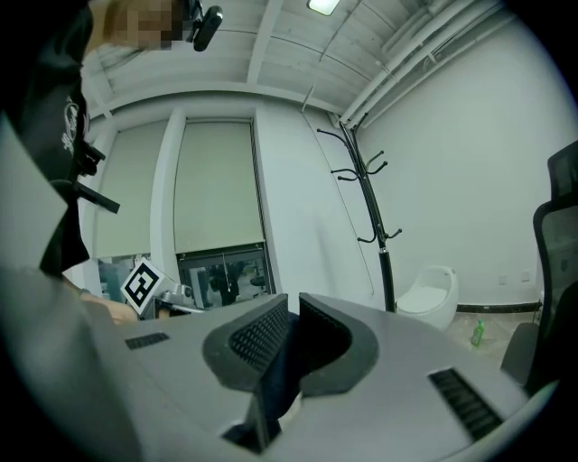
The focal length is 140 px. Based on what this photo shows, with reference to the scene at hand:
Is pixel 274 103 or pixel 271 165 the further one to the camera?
pixel 274 103

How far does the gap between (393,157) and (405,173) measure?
270mm

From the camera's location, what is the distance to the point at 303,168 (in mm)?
1244

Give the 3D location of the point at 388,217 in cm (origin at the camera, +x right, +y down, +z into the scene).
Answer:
(131.0, -13.7, 156.4)

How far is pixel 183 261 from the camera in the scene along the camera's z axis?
3.138 ft

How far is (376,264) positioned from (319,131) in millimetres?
1441

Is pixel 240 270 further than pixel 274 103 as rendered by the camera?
No

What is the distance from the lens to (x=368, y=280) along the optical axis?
1286 mm

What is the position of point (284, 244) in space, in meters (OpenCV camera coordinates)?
(-0.042, 0.127, 1.024)

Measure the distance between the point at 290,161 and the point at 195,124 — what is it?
117.6cm

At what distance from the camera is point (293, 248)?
3.439 feet

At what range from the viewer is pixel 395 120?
3.805 feet

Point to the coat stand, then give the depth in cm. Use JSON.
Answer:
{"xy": [370, 204], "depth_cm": 61.2}

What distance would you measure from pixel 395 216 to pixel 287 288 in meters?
1.572

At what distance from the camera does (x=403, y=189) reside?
52.12 inches

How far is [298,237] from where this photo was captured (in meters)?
1.081

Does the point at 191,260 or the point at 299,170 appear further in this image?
the point at 299,170

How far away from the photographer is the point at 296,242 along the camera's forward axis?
1067 millimetres
